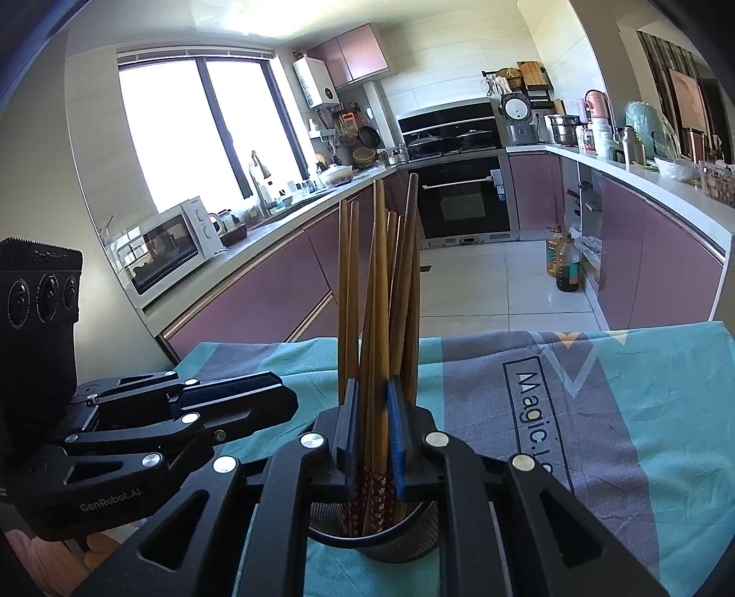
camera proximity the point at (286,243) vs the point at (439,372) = the point at (439,372)
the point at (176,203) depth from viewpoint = 109.4 cm
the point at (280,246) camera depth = 94.5 cm
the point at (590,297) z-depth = 117.1 cm
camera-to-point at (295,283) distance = 101.5 cm
